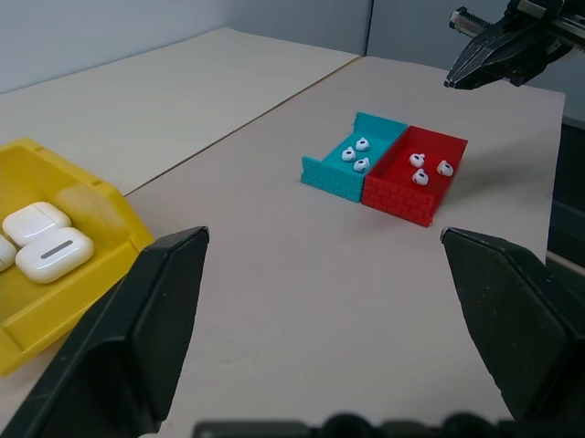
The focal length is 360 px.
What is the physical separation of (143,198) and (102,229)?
8.8cm

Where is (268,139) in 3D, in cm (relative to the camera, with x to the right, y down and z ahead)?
(-3.1, -10.5, 46.1)

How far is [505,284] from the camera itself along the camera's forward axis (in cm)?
7.5

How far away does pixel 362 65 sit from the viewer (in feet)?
2.334

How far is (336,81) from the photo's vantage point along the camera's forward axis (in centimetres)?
63.4

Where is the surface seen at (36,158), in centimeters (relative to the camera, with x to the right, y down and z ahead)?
(-20.6, -5.1, 28.5)

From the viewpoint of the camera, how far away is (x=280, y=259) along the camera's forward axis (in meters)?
0.296

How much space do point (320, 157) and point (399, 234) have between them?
152 millimetres

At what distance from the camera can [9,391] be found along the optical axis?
20.4 centimetres

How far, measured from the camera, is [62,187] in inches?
11.05

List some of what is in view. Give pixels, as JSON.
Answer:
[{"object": "cyan tray", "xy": [345, 164]}]

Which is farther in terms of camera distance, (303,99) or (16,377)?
(303,99)

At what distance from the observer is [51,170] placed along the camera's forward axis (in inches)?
10.88

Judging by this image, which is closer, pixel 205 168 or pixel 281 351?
pixel 281 351

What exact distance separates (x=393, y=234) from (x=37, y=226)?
0.299 metres

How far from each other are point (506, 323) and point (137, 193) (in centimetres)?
35.6

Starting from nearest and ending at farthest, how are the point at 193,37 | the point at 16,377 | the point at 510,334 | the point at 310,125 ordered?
the point at 510,334 < the point at 16,377 < the point at 310,125 < the point at 193,37

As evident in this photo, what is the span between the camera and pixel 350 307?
259mm
